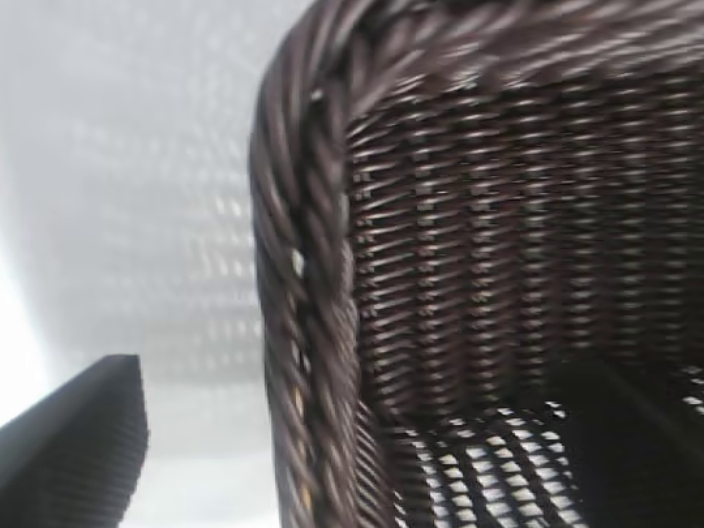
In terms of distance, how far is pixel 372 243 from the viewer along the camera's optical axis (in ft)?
0.80

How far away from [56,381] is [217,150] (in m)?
0.10

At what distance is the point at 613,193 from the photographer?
0.878ft

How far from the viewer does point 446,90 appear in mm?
237

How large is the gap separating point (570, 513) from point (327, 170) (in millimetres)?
156

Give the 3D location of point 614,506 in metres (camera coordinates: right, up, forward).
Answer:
(0.042, -0.039, 0.110)

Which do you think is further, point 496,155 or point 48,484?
point 496,155

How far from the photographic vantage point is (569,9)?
0.505 feet

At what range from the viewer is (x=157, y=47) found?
22.3 centimetres

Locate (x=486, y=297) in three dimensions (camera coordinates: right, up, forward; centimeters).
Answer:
(5.3, -1.3, 26.4)

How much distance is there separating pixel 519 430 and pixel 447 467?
0.03 metres

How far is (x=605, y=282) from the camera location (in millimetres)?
276

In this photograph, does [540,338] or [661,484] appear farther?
[540,338]

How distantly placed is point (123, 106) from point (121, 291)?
64 mm

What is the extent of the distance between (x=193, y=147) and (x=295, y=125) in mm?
99

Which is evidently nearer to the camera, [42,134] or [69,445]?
[69,445]

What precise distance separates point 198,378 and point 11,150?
0.335 feet

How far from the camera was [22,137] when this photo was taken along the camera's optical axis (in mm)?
220

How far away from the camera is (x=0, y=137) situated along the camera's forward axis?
21.8cm

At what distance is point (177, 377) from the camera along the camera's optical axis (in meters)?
0.25

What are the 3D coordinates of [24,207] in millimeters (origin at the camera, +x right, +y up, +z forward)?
(-109, 19, 225)
